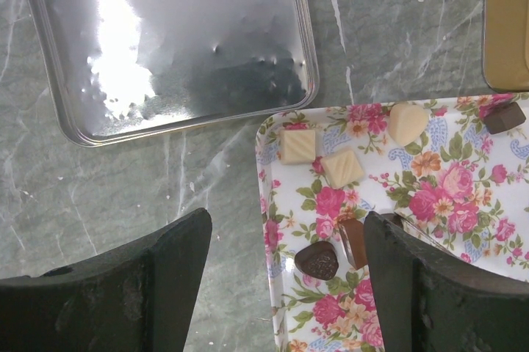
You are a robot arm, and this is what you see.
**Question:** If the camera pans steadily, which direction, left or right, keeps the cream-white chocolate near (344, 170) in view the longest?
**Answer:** Right.

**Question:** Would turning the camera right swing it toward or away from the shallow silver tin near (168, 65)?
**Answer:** Away from.

